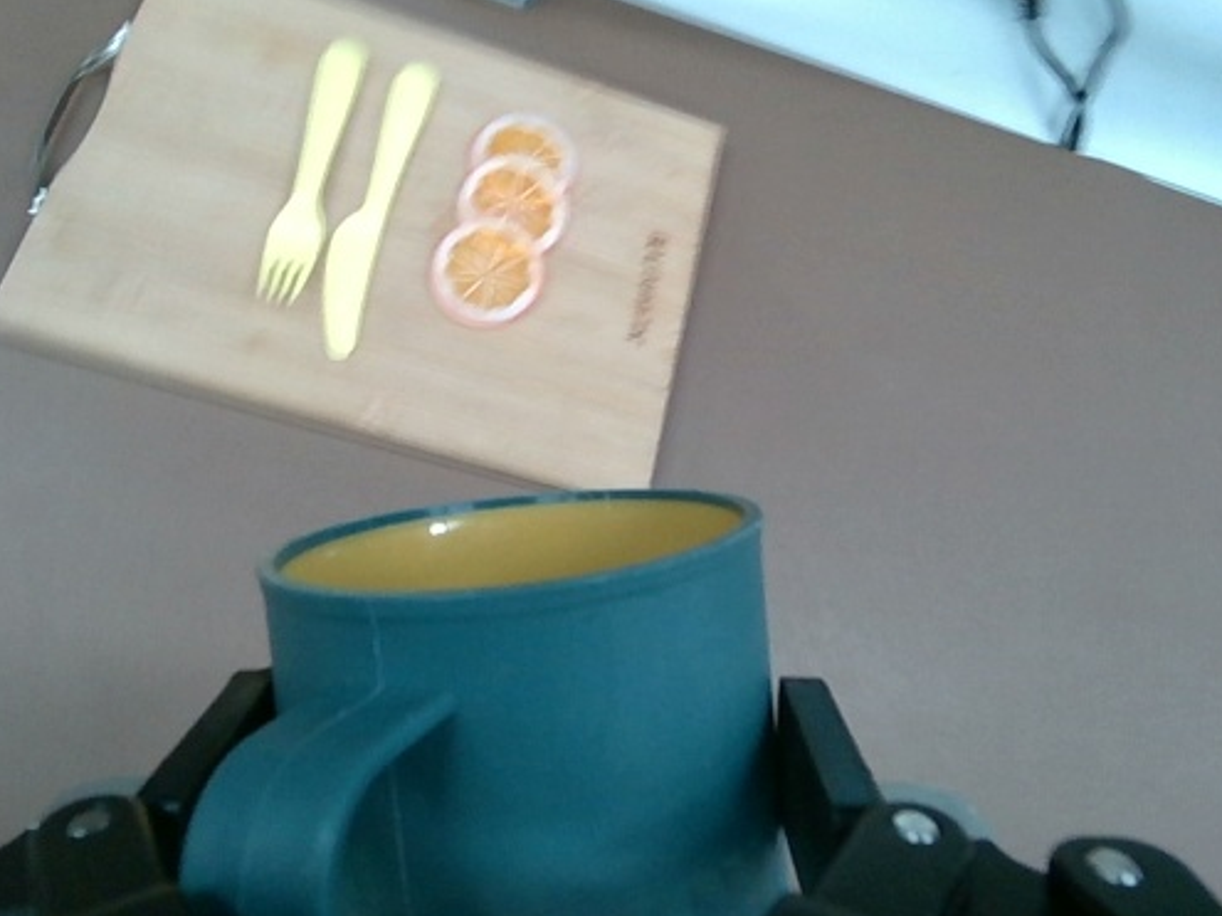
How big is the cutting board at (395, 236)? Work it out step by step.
Actual size ≈ 32.4 cm
Edge pixels: (86, 134), (681, 332)
Size in pixels = √((681 - 86)² + (332 - 134)²) = 627 px
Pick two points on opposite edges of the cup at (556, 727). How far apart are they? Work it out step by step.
Actual size ≈ 6.7 cm
Edge pixels: (265, 727), (768, 727)
Size in pixels = 768 - 265 = 503 px
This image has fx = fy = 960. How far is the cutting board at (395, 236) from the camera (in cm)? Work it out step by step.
Depth = focal length × actual size / size in pixels = 960 × 32.4 / 627 = 49.6 cm
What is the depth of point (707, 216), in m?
0.57
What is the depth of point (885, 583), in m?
0.52
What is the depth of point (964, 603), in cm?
53.1
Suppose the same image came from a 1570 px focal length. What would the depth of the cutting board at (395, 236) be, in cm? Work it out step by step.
Depth = focal length × actual size / size in pixels = 1570 × 32.4 / 627 = 81.1 cm
